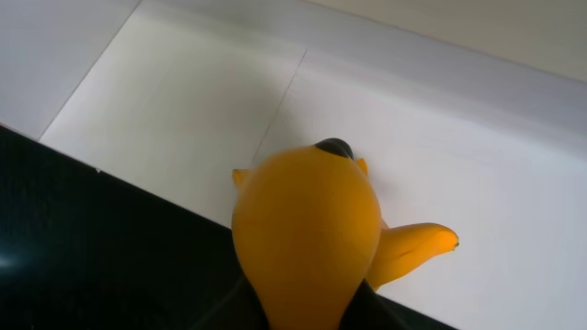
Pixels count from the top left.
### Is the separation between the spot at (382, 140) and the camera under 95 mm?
no

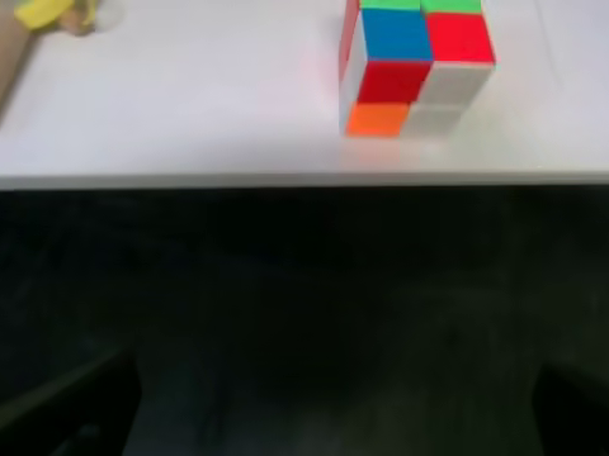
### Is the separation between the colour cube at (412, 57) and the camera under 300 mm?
yes

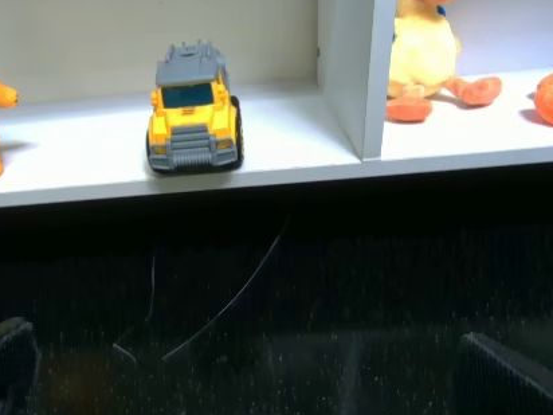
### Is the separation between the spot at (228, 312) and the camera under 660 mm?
yes

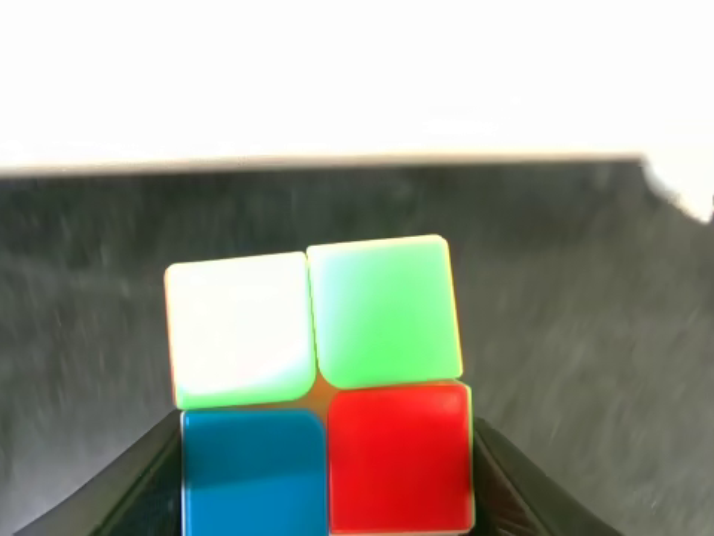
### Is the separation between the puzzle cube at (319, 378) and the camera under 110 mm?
yes

